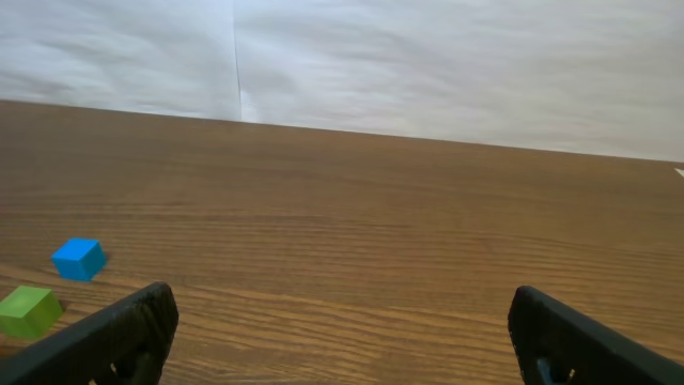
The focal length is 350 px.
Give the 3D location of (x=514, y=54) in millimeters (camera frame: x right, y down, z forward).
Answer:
(268, -219, 535)

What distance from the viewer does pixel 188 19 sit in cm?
55.3

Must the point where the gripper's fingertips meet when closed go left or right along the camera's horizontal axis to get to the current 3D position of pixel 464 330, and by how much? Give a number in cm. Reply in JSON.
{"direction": "right", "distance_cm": 10.5}

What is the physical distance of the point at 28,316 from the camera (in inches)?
9.96

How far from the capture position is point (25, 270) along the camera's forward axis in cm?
31.7

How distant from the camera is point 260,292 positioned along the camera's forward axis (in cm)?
31.4

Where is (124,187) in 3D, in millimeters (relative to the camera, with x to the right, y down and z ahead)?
(-272, -11, 439)

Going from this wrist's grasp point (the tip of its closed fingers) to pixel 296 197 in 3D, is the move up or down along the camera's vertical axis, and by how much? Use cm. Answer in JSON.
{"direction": "up", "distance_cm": 2.9}

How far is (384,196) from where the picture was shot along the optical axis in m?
0.46

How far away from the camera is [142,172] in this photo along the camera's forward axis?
47.3 centimetres

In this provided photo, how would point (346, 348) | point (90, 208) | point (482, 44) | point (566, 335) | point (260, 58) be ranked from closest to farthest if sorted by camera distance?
point (566, 335) < point (346, 348) < point (90, 208) < point (482, 44) < point (260, 58)

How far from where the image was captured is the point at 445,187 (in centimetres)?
49.0

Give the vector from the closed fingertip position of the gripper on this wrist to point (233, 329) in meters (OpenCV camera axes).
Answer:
(-0.086, 0.077, 0.181)

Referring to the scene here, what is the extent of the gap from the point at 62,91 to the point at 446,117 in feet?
2.30

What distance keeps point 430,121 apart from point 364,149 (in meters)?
0.13

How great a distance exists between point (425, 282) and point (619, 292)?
0.19 meters

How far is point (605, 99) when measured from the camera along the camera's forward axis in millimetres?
563

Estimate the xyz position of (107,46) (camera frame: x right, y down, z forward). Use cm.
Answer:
(-39.5, -25.4, 59.0)

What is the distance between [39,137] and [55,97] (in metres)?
0.16

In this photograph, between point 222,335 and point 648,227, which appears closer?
point 222,335

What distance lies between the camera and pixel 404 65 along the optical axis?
1.840 feet

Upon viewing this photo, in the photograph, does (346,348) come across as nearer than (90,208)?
Yes

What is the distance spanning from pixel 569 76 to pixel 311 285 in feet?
1.71

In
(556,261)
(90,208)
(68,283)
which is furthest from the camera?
(90,208)

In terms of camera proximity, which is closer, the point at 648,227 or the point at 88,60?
the point at 648,227

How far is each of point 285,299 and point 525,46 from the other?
1.665ft

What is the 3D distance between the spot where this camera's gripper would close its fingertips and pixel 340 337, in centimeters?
20.1
